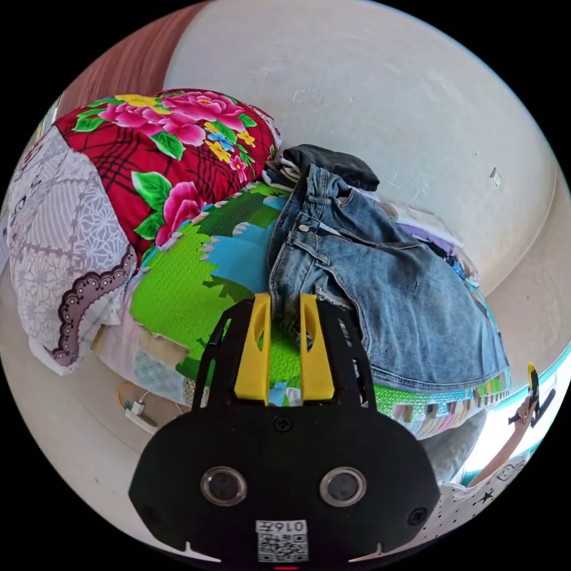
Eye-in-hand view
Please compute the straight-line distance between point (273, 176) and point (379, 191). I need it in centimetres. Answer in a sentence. A string stretched from point (273, 176) to point (379, 191) would measure 72.6 centimeters.
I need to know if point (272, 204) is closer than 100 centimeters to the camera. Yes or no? yes
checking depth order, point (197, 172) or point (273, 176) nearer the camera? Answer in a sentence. Looking at point (197, 172) and point (273, 176), what sits nearer the lens is point (197, 172).
